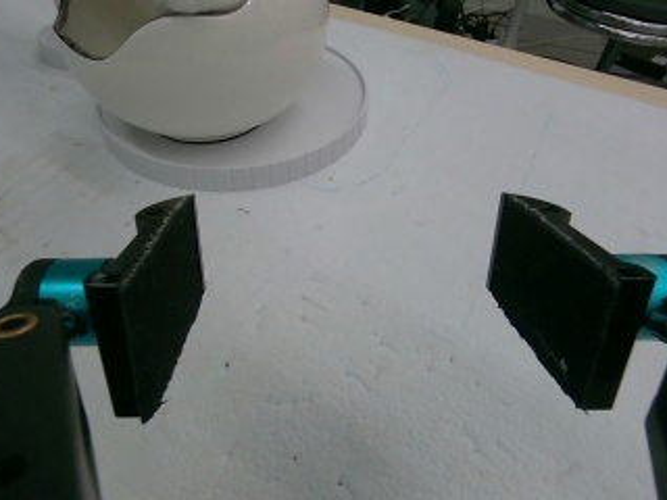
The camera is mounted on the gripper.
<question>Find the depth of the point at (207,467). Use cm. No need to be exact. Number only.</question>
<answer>15</answer>
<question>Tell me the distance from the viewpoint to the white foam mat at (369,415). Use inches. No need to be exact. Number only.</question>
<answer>6</answer>
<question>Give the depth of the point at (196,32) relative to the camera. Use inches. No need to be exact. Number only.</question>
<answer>7</answer>
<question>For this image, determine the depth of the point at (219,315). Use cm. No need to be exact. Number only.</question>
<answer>19</answer>
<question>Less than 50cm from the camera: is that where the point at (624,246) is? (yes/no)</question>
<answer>yes</answer>
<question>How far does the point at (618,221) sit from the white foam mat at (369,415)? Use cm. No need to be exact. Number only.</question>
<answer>17</answer>
